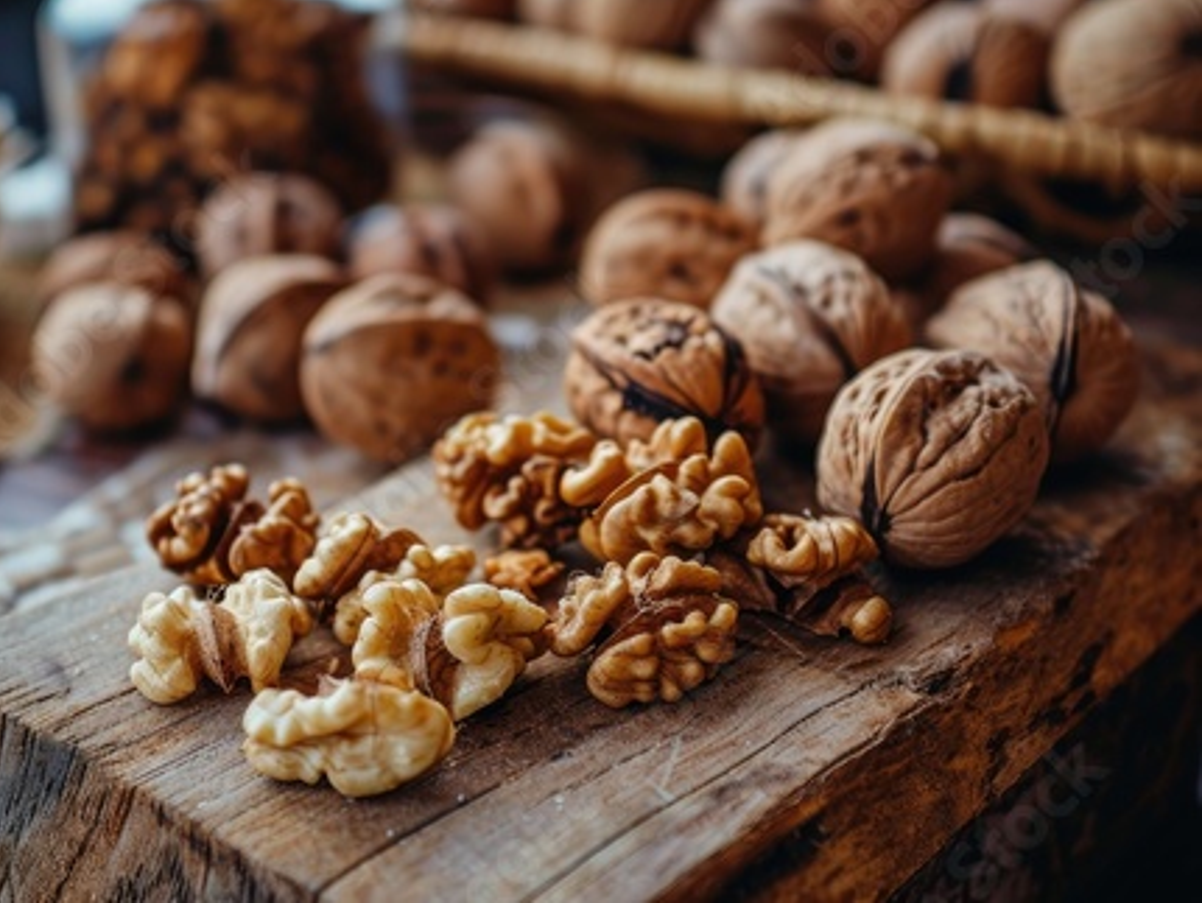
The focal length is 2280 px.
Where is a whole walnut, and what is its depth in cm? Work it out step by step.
Pixel: (932, 454)
Endpoints: (820, 479), (1044, 431)
Span in pixels = √((1044 - 820)² + (479 - 431)²) = 229 px
Actual span ≈ 3.7 cm
Distance from the camera = focal length × actual span / span in pixels = 2280 × 3.7 / 229 = 36.8 cm
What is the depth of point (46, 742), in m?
0.340
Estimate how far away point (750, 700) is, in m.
0.345
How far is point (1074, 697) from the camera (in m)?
0.378
